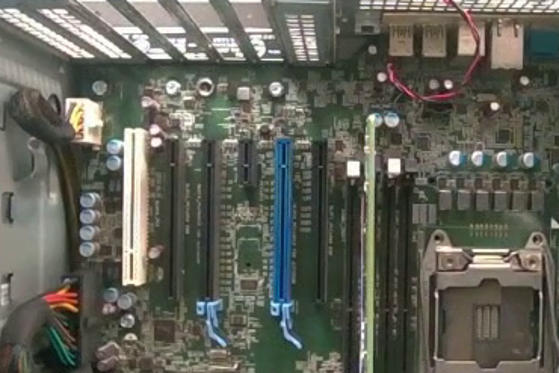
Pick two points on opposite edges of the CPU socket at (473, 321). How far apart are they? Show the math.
Real size ≈ 7.6 cm
Endpoints: (420, 321), (555, 321)
Apparent size = 555 − 420 = 135 px
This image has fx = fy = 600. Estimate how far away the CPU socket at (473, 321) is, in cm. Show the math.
Depth = focal length × real size ÷ apparent size = 600 × 7.6 ÷ 135 = 33.8 cm
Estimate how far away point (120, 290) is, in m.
0.33
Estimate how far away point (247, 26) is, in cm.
26.5
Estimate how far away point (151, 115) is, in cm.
33.5
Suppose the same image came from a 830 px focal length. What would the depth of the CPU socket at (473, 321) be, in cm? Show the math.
Depth = focal length × real size ÷ apparent size = 830 × 7.6 ÷ 135 = 46.7 cm
